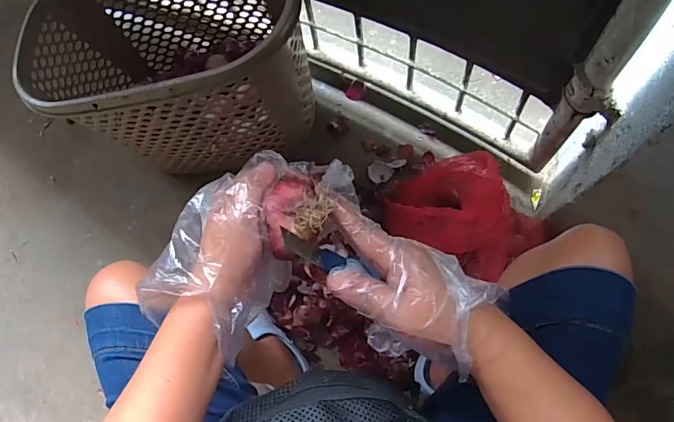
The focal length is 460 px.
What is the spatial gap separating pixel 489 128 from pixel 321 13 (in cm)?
47.9

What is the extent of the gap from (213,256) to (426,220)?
454 mm

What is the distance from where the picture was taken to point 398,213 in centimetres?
75.9

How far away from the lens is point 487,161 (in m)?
0.666

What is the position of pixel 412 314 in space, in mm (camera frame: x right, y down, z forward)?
(49, 64, 281)

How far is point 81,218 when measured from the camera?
2.969 feet

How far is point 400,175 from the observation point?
0.865m

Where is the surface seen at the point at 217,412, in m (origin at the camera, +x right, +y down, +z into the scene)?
(-0.112, 0.196, 0.402)

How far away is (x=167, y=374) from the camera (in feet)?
0.909

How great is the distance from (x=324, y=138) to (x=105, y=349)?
0.598 metres

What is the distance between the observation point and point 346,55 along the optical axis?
2.880ft

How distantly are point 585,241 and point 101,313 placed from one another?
465mm

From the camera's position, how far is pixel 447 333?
28.2 cm

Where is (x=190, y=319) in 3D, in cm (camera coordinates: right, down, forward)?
(-9.9, 7.3, 29.0)

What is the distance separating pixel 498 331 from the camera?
11.38 inches

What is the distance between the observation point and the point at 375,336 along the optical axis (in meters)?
0.309
